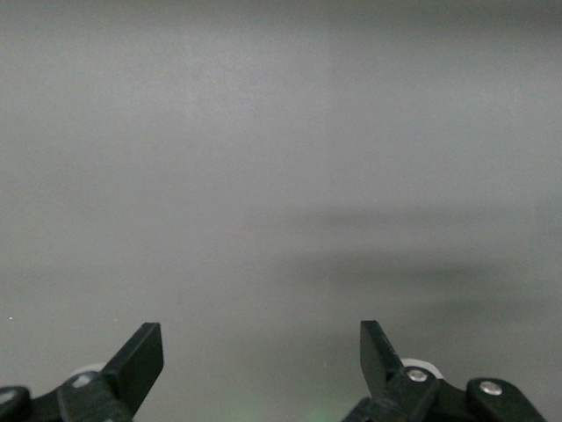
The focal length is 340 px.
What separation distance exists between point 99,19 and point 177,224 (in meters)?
0.323

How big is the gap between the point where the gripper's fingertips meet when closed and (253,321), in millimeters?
460

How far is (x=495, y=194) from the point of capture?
552mm

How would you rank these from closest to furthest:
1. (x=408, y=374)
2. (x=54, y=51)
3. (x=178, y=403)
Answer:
(x=408, y=374) < (x=54, y=51) < (x=178, y=403)

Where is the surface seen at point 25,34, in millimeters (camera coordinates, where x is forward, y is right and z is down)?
(498, -379, -265)

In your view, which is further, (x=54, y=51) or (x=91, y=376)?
(x=54, y=51)

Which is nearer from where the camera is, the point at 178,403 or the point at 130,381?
the point at 130,381

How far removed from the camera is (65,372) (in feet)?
2.063

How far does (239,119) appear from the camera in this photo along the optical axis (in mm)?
525

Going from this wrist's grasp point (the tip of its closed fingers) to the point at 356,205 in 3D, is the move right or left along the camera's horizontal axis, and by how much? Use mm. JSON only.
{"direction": "right", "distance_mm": 130}

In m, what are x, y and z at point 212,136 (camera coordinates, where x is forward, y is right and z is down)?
(0.531, -0.111, -0.122)

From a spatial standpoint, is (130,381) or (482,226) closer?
(130,381)

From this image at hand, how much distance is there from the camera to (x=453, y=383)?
634 mm

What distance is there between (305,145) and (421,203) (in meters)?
0.212

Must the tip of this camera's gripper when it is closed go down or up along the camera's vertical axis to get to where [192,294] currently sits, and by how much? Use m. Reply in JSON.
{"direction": "down", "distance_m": 0.076}

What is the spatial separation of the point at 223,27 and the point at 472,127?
0.409 metres

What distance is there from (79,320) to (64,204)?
212 mm

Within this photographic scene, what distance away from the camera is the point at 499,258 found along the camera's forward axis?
577 mm

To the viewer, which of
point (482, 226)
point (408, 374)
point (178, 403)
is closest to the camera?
point (408, 374)

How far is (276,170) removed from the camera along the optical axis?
543 mm

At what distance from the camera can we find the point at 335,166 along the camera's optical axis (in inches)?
21.31

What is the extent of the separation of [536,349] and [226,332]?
0.564m

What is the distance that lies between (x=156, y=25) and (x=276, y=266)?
1.355ft

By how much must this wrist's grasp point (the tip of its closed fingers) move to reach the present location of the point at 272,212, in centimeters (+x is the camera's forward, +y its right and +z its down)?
(39.4, -0.8, -6.6)

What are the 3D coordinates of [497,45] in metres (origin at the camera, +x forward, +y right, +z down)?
(0.500, 0.317, -0.251)

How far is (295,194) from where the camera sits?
552 millimetres

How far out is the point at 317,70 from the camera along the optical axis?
509 mm
